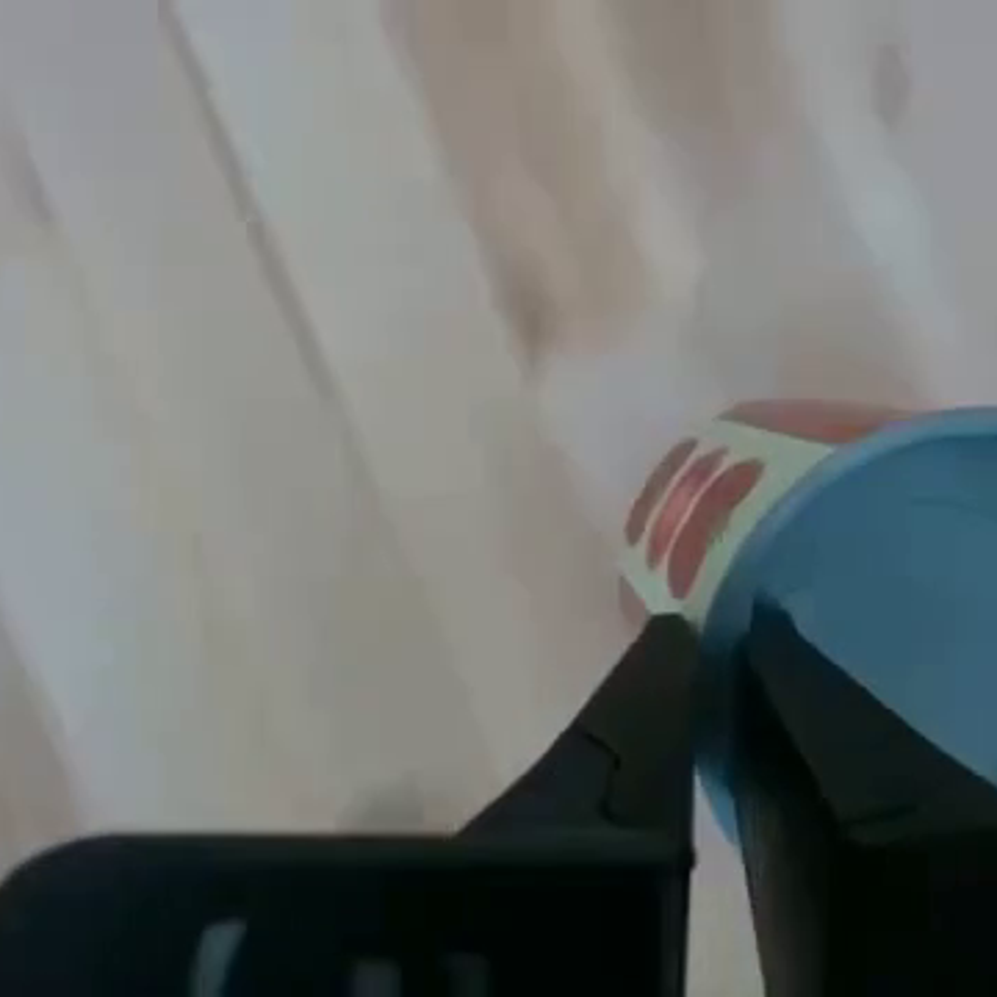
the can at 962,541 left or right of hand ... right
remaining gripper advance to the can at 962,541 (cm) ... 1.4
